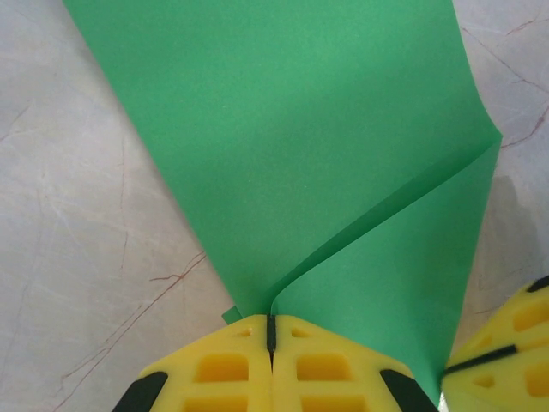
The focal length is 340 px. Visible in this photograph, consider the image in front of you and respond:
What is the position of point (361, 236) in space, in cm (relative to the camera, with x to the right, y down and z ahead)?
(2.7, 0.9, 9.8)

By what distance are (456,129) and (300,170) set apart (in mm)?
53

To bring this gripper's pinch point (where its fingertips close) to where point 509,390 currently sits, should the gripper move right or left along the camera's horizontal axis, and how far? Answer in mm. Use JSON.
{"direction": "right", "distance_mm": 53}

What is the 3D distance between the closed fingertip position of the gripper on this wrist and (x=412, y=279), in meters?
0.045

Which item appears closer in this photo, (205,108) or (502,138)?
(205,108)

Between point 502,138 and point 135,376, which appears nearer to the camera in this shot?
point 135,376

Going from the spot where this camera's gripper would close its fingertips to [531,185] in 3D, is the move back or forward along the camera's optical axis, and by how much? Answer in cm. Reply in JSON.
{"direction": "forward", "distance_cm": 2.1}

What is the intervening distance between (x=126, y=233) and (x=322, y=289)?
5.5cm

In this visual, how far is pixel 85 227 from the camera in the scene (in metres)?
0.083

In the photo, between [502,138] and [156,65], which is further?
[502,138]

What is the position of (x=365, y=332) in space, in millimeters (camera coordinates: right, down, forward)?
(28, 36, 97)

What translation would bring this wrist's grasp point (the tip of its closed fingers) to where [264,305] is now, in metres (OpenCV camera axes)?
(-0.002, -0.008, 0.000)

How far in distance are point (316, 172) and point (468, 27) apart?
0.069 metres

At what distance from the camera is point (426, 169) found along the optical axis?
0.336 ft

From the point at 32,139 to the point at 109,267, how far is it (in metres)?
0.036

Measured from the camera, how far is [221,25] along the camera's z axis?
0.284ft

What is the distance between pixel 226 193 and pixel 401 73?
0.063 m

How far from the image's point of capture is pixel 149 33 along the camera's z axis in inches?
3.25

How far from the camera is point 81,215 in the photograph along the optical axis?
83mm

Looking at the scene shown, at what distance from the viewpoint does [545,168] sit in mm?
114

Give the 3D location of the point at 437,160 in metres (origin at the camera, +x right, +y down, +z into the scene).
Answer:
(0.052, -0.015, 0.103)

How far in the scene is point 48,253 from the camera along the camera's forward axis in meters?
0.082

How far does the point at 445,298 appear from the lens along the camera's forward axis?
105 millimetres

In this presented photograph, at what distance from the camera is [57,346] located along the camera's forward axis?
8.3cm

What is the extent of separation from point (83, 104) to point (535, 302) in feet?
0.429
